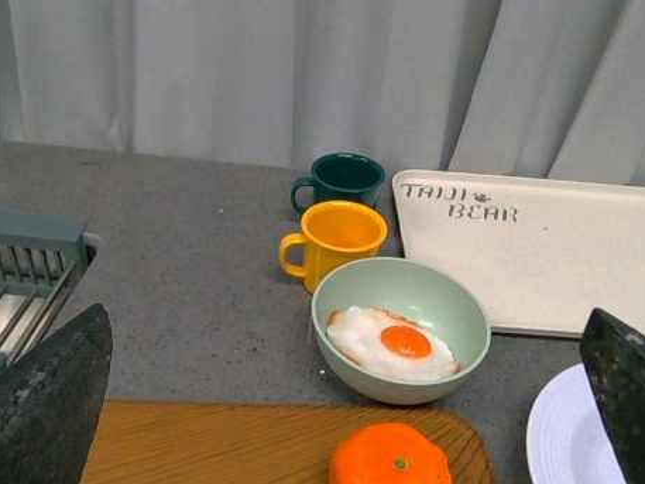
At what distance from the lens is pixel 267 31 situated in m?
0.619

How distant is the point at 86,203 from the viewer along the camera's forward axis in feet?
2.054

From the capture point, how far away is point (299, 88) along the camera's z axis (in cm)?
67.0

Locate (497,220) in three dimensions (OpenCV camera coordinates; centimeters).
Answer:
(19.9, -2.5, 65.6)

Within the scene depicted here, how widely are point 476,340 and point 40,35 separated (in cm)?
57.9

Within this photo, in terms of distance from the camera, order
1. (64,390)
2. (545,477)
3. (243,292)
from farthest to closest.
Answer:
(243,292) > (545,477) > (64,390)

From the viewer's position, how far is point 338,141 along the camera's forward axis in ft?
2.318

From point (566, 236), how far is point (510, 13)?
0.249 m

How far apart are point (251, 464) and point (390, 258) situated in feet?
0.662

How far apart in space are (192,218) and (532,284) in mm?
361

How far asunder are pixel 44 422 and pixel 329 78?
0.623m

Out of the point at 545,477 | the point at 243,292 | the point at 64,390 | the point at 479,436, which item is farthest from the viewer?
the point at 243,292

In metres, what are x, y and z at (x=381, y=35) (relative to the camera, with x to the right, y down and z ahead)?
(0.066, -0.229, 0.623)

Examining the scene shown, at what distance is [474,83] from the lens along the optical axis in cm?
66.2

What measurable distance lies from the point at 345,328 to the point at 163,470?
6.76 inches

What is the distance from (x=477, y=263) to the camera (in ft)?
1.939

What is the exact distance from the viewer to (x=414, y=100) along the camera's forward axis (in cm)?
65.8

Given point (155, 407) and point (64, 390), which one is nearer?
point (64, 390)

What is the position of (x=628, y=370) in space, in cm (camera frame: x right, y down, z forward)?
(4.7, 2.0, 8.9)

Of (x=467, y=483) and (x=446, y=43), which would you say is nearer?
(x=467, y=483)

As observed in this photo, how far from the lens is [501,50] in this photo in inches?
24.13

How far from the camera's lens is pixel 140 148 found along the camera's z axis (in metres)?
0.725

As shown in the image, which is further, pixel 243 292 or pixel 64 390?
pixel 243 292
